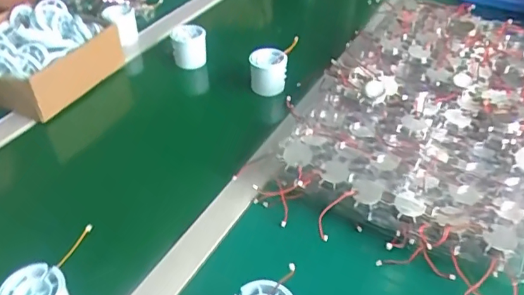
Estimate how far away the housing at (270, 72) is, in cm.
75.8
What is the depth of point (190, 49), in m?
0.777
